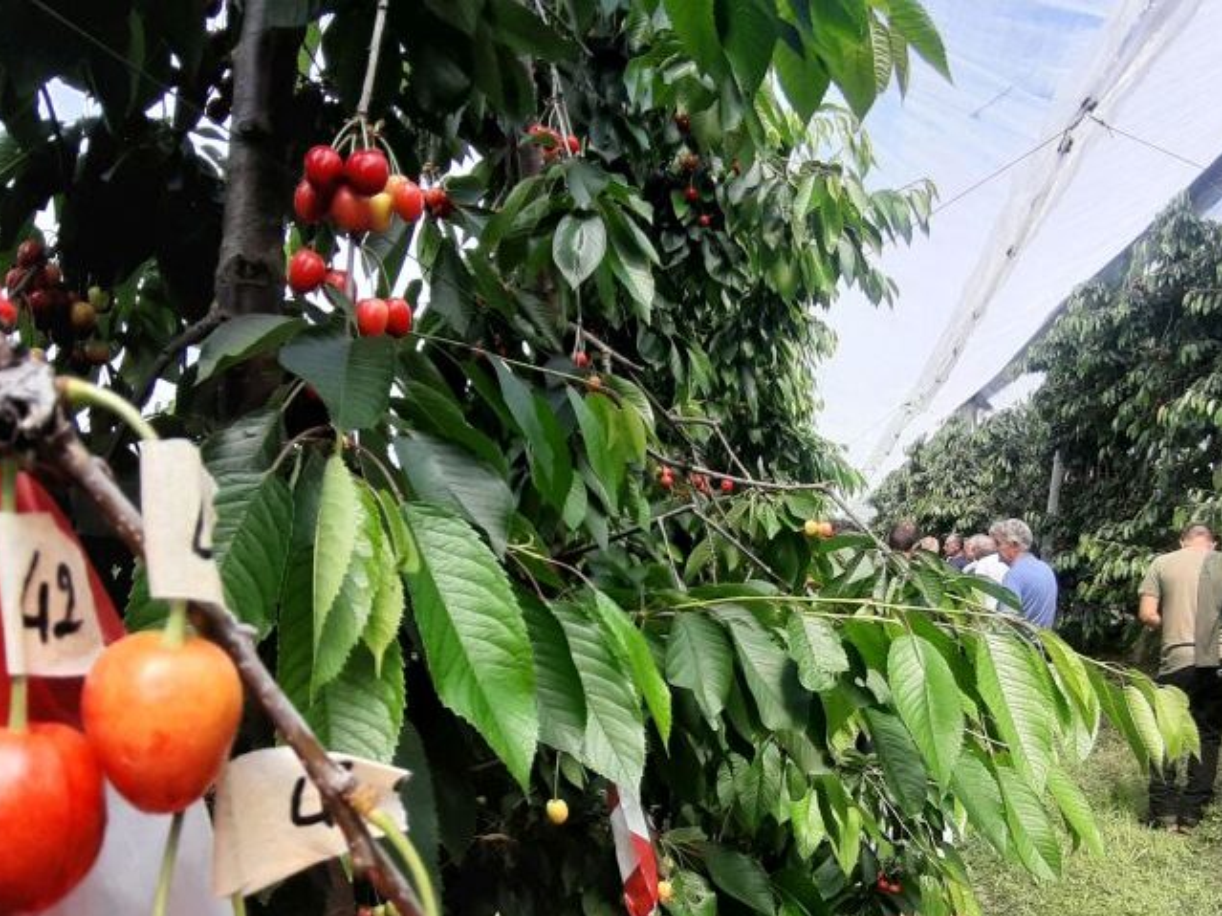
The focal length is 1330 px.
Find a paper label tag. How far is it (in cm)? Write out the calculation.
Location: (283, 817)
Opposite edges: (215, 850), (394, 767)
Apparent span = sqrt((394 - 215)**2 + (850 - 767)**2) = 197 px
Physical span ~ 2.9 cm
Depth = focal length * physical span / apparent span = 1330 * 2.9 / 197 = 19.6 cm
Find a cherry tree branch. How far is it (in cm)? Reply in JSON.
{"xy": [349, 825], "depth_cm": 18.3}
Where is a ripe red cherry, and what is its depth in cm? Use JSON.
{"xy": [16, 811], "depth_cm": 18.3}
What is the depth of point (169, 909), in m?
0.207
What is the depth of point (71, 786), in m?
0.187
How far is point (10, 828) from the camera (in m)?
0.183
